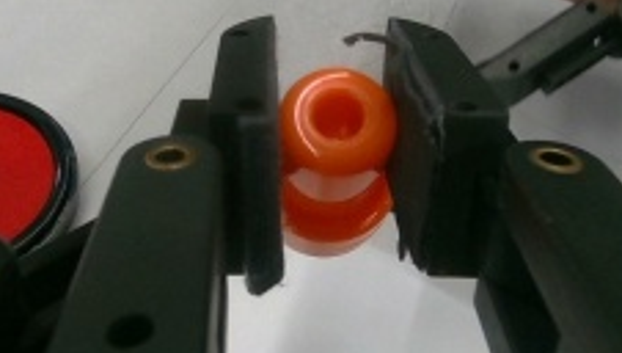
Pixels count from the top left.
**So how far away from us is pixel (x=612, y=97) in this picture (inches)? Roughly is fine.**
approximately 12 in

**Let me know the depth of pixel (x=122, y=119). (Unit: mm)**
approximately 217 mm

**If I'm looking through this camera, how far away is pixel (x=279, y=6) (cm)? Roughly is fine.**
approximately 27 cm

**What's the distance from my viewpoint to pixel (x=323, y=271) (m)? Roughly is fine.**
approximately 0.21 m

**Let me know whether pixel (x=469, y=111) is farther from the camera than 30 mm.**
yes

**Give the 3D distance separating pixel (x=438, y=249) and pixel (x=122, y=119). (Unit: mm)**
approximately 158 mm

